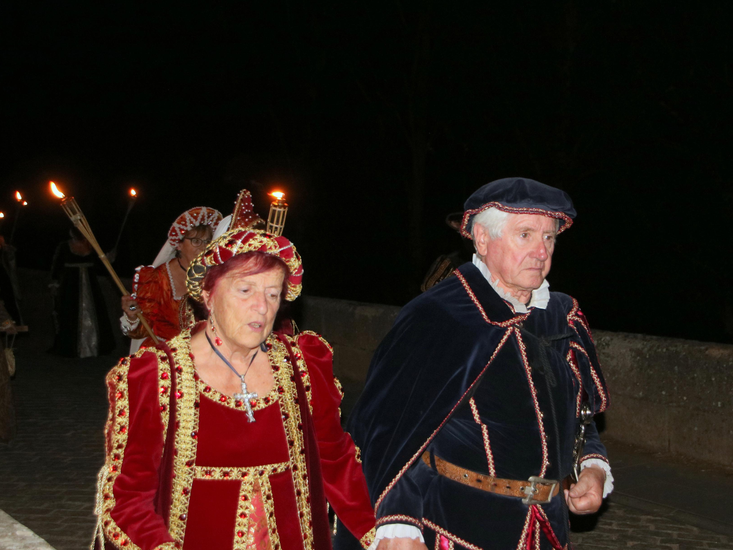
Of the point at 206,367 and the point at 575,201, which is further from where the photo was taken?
the point at 575,201

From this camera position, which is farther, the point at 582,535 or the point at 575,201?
the point at 575,201

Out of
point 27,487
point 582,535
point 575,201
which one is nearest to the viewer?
point 582,535

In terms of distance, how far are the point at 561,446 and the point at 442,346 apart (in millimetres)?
498

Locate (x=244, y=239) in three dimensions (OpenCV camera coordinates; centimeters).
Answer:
(-36, -10, 262)

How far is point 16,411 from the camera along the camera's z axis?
31.1 feet

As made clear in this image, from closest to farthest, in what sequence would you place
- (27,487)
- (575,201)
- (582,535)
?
(582,535) < (27,487) < (575,201)

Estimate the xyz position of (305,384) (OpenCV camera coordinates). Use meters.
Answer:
(-0.19, 0.34, 2.77)

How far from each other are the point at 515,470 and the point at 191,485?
0.97 m

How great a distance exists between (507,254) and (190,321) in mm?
2559

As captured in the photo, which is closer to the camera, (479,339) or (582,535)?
(479,339)

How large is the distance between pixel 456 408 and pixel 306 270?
2138 cm

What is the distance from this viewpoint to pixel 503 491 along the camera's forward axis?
8.75 feet

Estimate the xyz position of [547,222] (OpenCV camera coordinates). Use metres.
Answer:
(0.58, -0.17, 2.79)

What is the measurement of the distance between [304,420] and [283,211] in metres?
0.91

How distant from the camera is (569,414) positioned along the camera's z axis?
2.81 m

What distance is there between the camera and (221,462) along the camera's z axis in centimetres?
256

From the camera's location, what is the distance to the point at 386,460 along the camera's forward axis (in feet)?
8.98

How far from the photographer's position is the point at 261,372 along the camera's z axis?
8.93 ft

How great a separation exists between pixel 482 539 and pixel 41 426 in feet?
23.0

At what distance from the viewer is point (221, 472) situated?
8.37ft

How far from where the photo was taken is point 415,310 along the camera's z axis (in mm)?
2841

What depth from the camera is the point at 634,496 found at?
606cm
